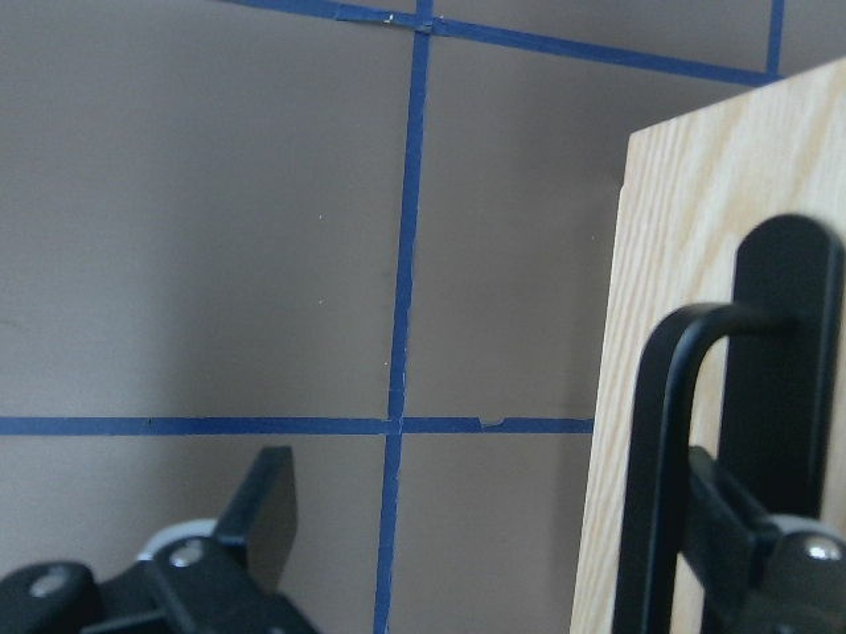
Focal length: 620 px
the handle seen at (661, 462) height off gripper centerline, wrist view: Up: 1.1 cm
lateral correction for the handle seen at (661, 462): Right
